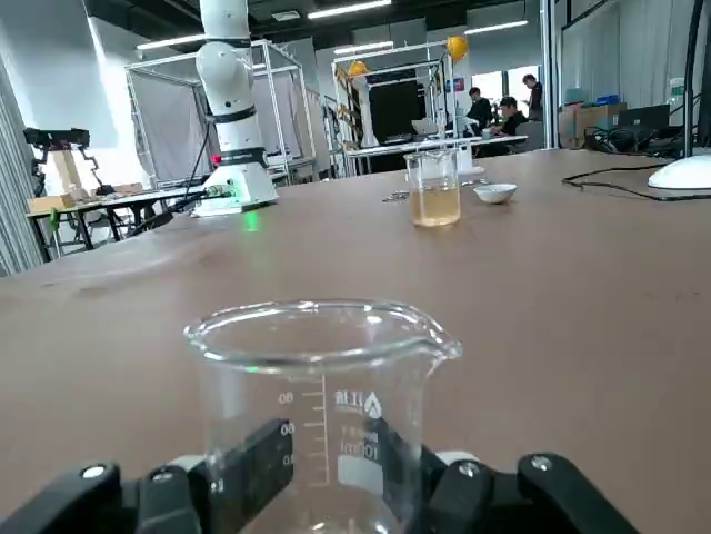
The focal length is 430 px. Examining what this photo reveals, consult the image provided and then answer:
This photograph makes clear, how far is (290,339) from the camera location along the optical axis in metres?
0.144

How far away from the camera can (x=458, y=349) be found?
0.690ft

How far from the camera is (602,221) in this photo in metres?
0.502

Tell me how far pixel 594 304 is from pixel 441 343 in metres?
0.208

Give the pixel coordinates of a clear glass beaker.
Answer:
(322, 405)

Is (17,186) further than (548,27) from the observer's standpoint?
Yes

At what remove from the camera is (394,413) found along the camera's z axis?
0.105m

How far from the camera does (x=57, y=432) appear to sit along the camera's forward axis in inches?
9.04

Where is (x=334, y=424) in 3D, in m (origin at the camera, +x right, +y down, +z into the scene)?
(-0.005, 0.037, 0.102)

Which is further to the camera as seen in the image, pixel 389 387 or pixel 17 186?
pixel 17 186

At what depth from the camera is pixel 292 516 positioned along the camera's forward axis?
0.105m

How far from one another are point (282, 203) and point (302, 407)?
1.122 metres

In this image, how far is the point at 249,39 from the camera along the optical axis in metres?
1.093

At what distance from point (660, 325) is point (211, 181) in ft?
3.445

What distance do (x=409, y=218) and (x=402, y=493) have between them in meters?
0.615

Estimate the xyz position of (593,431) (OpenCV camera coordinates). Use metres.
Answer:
(0.098, 0.067, 0.176)

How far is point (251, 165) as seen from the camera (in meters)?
1.100

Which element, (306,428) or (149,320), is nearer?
(306,428)
